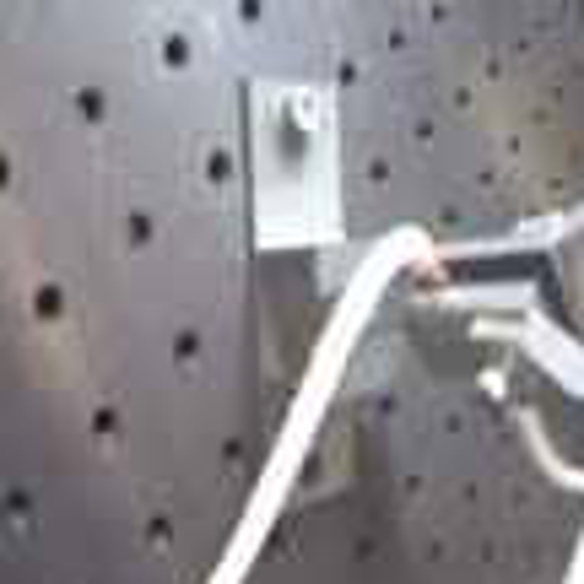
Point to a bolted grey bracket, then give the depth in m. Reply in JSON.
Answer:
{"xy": [305, 186], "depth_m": 0.154}

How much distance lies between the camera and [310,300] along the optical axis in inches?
5.20

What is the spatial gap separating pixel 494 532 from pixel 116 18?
0.648ft

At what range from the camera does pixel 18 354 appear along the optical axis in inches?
4.53

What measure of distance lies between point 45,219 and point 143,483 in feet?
0.172

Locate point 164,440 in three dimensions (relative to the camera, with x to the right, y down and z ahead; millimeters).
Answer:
(-31, 27, 135)

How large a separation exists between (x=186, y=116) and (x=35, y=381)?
0.060m

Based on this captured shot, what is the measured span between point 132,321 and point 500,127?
156mm

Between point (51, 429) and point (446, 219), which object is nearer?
point (51, 429)

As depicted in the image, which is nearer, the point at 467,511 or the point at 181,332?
the point at 181,332

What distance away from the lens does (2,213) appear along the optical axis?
113 mm

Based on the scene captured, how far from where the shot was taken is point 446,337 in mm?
125

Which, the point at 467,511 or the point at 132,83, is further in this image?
the point at 467,511

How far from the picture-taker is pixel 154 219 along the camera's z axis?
13.3 cm

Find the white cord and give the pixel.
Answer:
(321, 402)

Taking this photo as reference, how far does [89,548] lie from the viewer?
0.407 ft

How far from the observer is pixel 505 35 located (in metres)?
0.216

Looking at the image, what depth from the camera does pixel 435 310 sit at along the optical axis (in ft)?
0.408

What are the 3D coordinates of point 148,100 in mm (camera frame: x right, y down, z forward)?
(-35, -35, 132)
